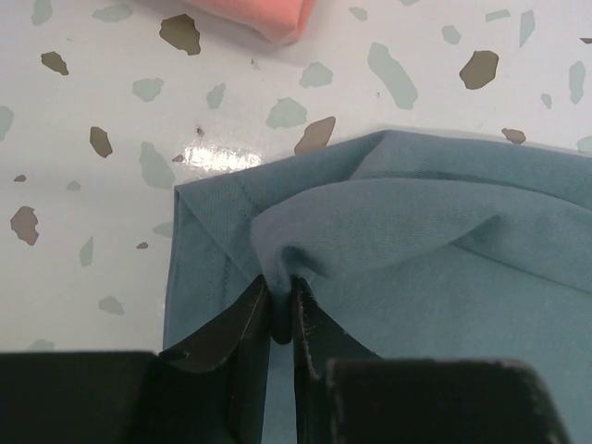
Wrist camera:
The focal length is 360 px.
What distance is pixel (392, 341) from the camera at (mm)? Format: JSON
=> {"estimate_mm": 159}
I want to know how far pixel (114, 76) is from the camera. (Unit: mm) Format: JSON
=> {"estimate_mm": 154}
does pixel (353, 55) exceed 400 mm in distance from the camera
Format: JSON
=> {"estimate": false}
